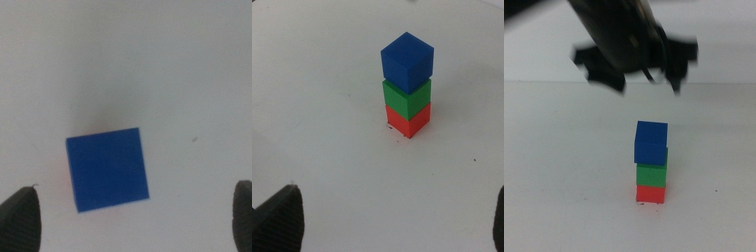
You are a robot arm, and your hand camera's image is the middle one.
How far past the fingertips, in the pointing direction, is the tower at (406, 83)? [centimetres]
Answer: 29.8 centimetres
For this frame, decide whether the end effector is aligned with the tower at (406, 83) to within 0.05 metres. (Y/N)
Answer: Y
